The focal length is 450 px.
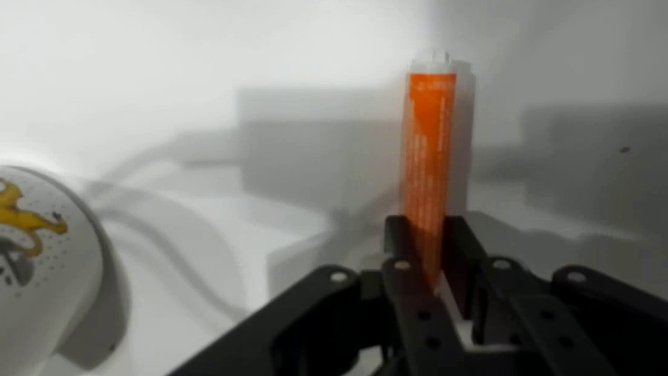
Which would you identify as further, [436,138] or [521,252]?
[521,252]

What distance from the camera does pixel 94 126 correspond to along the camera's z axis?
17.9cm

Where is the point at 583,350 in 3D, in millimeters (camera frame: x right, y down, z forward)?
(48, 31, 85)

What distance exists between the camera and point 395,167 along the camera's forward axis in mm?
181

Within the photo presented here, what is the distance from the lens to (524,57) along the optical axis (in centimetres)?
16.9

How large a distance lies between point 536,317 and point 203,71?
0.140 metres

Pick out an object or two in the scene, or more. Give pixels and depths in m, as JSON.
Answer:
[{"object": "marker", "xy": [429, 141], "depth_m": 0.158}, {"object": "mug", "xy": [10, 305], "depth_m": 0.129}]

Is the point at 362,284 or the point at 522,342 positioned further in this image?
the point at 362,284

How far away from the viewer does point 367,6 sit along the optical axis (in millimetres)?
164

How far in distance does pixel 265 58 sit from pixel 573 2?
0.375ft

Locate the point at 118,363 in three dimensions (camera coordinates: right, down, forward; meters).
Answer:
(-0.101, 0.082, 0.210)

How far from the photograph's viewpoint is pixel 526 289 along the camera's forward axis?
11.4 cm

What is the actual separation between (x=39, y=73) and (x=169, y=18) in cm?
5.5

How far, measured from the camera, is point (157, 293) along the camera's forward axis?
0.198 meters

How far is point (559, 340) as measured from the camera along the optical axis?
88 millimetres

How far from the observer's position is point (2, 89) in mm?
176

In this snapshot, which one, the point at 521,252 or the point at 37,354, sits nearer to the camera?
the point at 37,354

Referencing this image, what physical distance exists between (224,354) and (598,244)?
16.8 cm
